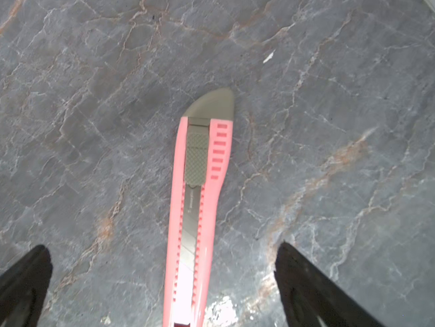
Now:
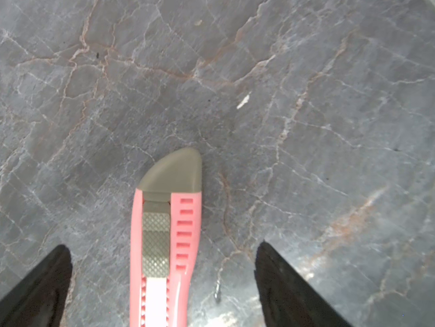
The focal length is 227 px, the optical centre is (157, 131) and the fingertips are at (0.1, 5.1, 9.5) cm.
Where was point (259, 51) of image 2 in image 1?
[283, 19]
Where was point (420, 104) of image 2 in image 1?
[405, 64]
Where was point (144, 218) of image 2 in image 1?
[188, 137]
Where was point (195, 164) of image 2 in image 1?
[230, 100]
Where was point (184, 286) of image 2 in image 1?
[216, 192]
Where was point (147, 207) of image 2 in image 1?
[190, 129]
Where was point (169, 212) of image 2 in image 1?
[208, 134]
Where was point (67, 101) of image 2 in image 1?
[125, 52]
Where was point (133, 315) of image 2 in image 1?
[173, 215]
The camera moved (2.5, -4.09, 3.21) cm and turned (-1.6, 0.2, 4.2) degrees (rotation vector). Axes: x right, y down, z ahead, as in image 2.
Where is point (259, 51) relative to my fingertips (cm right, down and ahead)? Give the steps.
Match in image 1: (283, 19)
Lens distortion: small, but non-square pixels can throw off triangulation
Depth ≈ 11.6 cm
Right of the camera ≈ 5.2 cm
Down from the camera ≈ -3.8 cm
Offset = (right, down, depth) − fingertips = (5.2, -3.8, 11.6) − (0.1, 5.1, 9.5) = (5.1, -8.9, 2.1) cm
Between the fingers? no
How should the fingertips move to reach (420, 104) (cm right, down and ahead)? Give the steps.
Match in image 1: (405, 64)
Lens distortion: small
Without the rotation = (405, 64) rotated by (1.6, -0.2, -4.2) degrees = (400, 39)
Shift in y = 39 − 104 = -65 px
Pixels from centre = 39 − 131 = -92 px
Depth = (focal length × move down − pixels from centre × move ahead) / shift = (227 × (-4.09) − (-92) × 3.21) / (-65) = (-928.43 − (-295.32)) / (-65) = -633.11 / (-65) = 9.7 cm
Right of the camera = (x − centre x) × depth / focal length = (420 − 157) × 9.7 / 227 = 11.2 cm
Down from the camera = (y − centre y) × depth / focal length = (104 − 131) × 9.7 / 227 = -1.2 cm
Offset = (right, down, depth) − fingertips = (11.2, -1.2, 9.7) − (0.1, 5.1, 9.5) = (11.1, -6.3, 0.2) cm
Between the fingers? no
